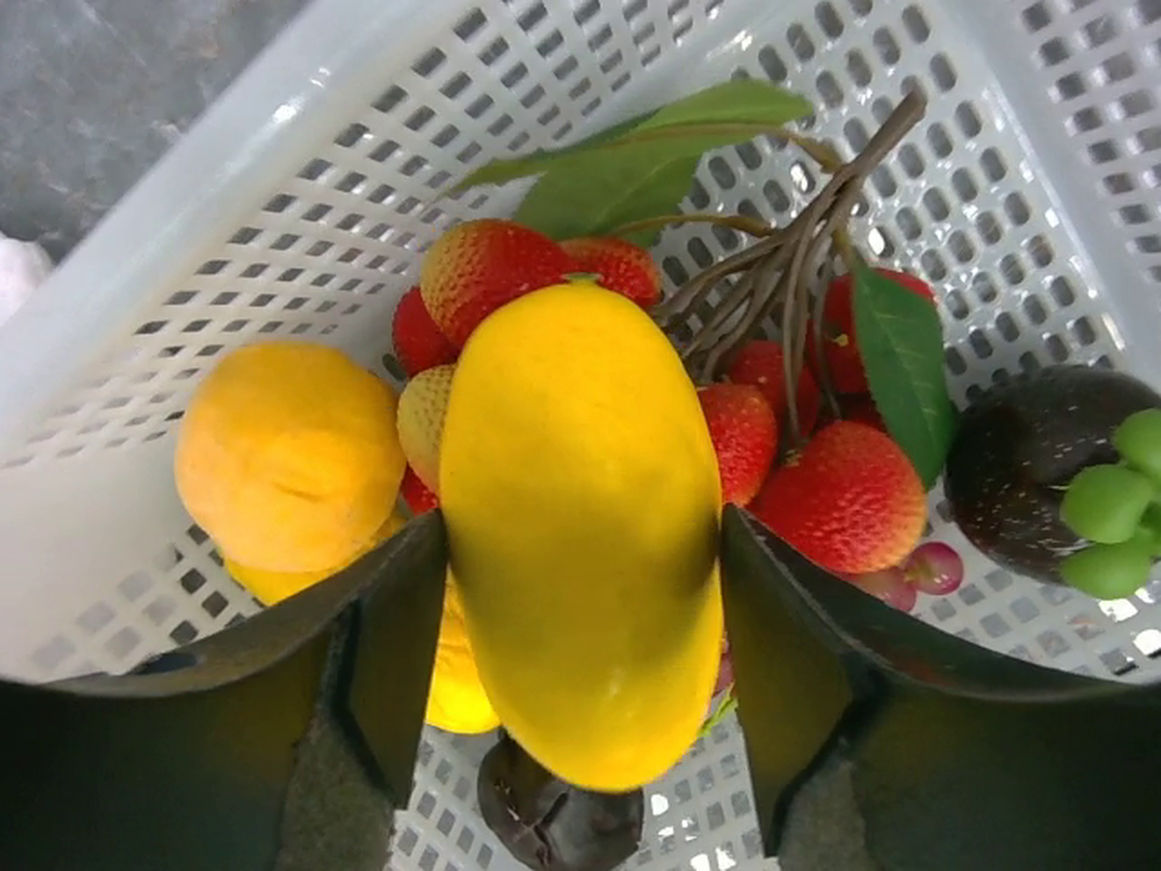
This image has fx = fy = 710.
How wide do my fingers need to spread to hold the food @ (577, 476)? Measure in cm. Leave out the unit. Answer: 5.4
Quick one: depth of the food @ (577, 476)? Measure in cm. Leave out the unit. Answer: 12.9
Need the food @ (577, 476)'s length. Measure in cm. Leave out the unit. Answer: 10.2
